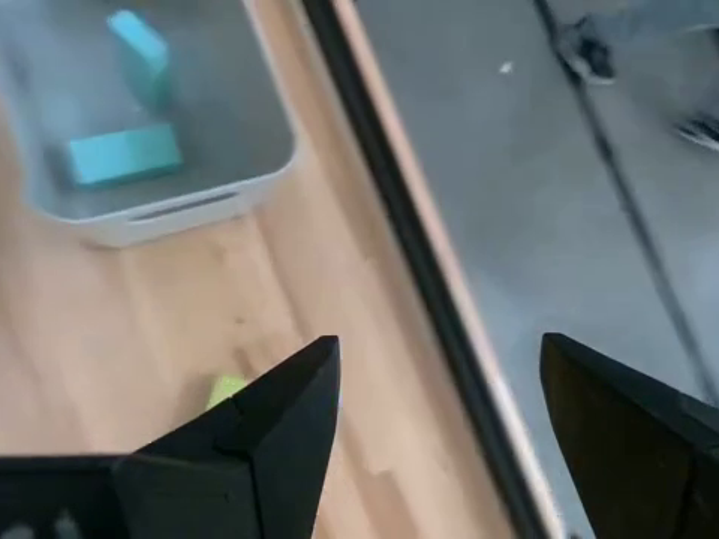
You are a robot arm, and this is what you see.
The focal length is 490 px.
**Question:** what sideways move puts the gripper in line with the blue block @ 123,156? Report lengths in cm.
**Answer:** Left 18.6 cm

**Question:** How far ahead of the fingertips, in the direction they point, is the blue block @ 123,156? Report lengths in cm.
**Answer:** ~21.3 cm

